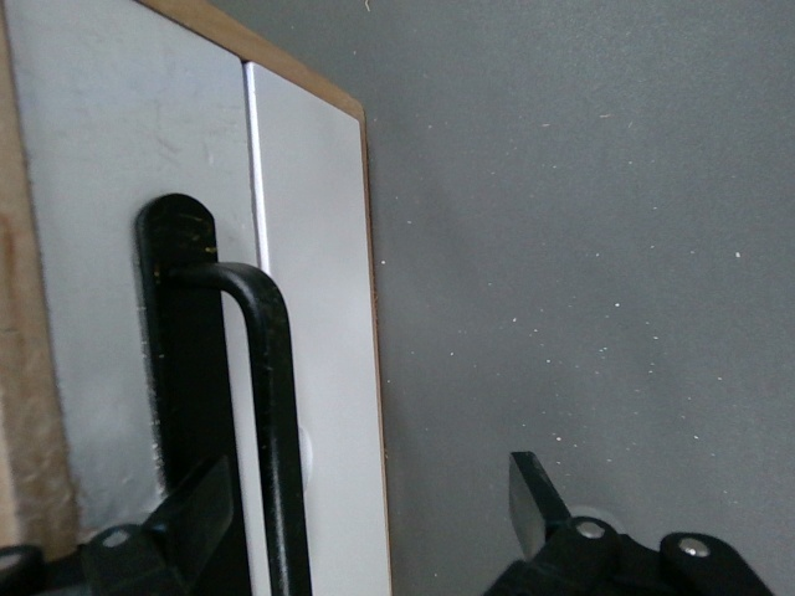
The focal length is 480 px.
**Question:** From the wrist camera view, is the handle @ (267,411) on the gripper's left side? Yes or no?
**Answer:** yes

